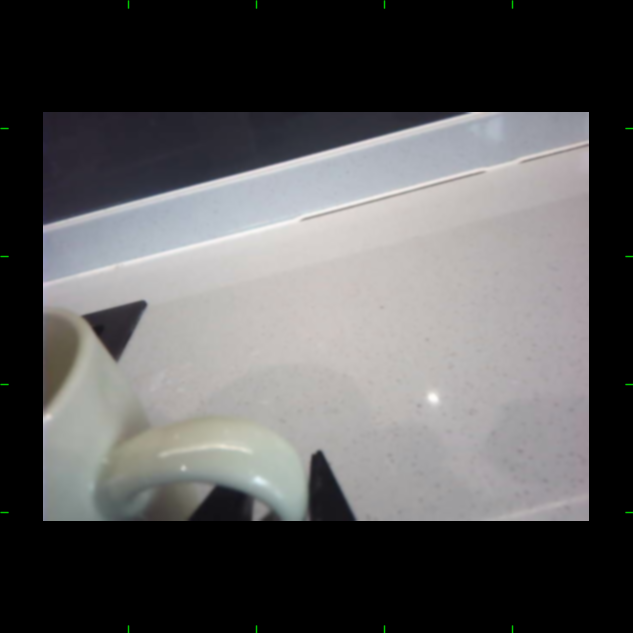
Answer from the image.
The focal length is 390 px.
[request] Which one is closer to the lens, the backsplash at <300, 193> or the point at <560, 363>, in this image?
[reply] The point at <560, 363>
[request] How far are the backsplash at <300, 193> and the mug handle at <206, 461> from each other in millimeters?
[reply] 341 mm
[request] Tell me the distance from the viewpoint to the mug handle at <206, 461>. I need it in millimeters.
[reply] 72 mm
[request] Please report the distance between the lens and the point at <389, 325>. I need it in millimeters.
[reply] 221 mm
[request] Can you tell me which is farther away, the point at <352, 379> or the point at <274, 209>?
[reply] The point at <274, 209>
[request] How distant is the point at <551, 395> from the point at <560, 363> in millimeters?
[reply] 21 mm
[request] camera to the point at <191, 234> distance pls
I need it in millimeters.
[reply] 389 mm
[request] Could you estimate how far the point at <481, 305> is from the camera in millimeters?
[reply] 218 mm
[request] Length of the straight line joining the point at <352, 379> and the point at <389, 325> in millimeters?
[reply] 47 mm
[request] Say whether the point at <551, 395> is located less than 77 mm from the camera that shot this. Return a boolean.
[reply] False
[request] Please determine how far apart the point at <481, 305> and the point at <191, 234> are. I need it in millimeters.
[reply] 289 mm
